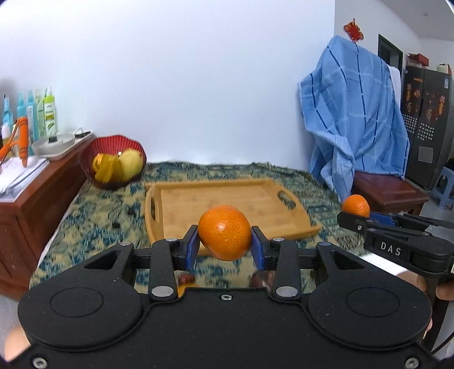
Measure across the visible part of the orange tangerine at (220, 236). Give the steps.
True size: about 3.4 cm
Edges: (207, 248), (244, 215)
Apparent size = sqrt((244 - 207)^2 + (248 - 215)^2) = 50 px
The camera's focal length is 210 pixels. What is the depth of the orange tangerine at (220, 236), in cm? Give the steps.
Distance from the camera = focal length * true size / apparent size = 210 * 3.4 / 50 = 14.3 cm
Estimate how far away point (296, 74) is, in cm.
83.5
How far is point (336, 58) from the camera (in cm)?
74.4
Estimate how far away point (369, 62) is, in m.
0.790
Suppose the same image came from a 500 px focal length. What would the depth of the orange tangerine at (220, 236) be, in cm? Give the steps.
Distance from the camera = focal length * true size / apparent size = 500 * 3.4 / 50 = 34.0 cm
